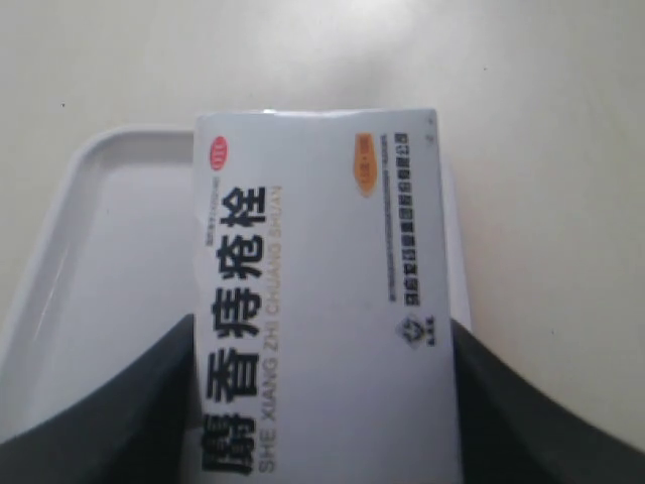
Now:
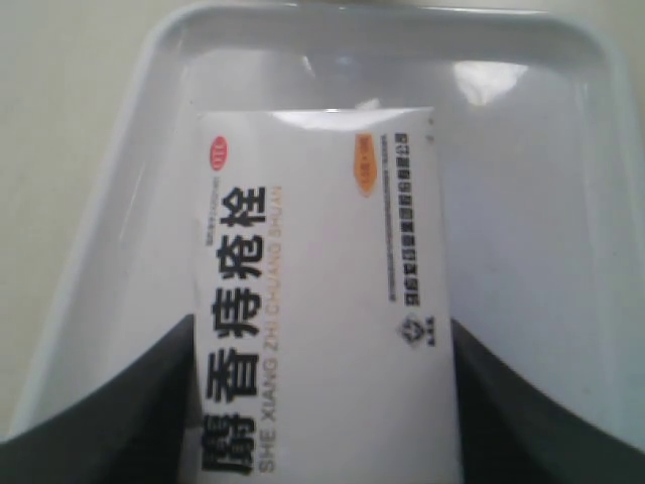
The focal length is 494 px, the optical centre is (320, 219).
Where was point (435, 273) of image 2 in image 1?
moved
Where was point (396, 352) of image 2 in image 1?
moved
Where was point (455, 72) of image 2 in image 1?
hidden
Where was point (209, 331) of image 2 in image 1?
moved
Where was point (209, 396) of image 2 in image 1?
moved
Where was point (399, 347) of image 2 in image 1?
moved
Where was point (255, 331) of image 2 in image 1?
moved
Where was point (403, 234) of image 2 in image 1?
moved
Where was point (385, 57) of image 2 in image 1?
hidden
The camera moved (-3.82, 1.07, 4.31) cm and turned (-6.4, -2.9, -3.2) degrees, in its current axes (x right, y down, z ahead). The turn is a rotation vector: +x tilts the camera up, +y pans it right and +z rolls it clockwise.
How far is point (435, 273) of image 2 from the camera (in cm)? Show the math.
Match in image 1: it moved, so can't triangulate
Depth ≈ 9.4 cm
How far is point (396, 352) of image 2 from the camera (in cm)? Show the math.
Match in image 1: it moved, so can't triangulate
Depth ≈ 9.0 cm
